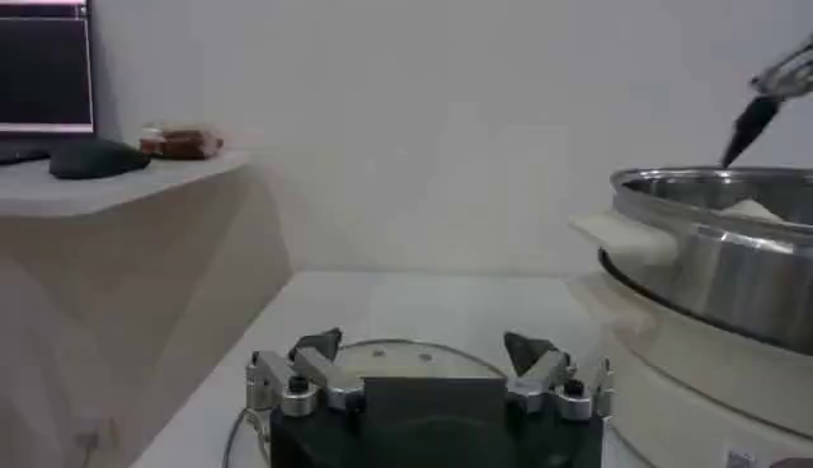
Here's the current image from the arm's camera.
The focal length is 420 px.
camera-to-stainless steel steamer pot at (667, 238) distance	0.292m.
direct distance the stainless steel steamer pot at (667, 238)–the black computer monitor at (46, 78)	0.894m.
